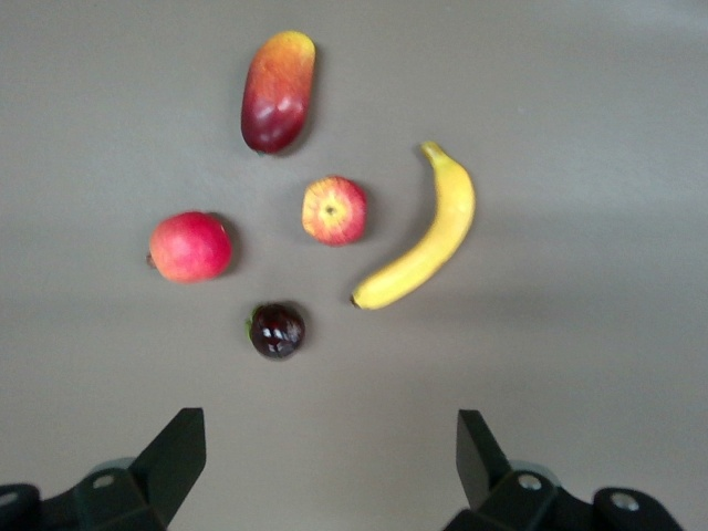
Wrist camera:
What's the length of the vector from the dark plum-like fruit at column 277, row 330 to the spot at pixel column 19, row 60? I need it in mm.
about 404 millimeters
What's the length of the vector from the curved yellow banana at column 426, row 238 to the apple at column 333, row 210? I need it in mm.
about 103 millimeters
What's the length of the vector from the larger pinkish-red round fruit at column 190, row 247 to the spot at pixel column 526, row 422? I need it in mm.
about 426 millimeters
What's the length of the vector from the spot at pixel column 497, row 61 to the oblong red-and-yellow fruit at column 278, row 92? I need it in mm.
about 232 millimeters
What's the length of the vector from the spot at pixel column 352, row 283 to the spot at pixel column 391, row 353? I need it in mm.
about 94 millimeters
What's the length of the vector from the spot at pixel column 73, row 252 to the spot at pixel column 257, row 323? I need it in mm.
about 240 millimeters
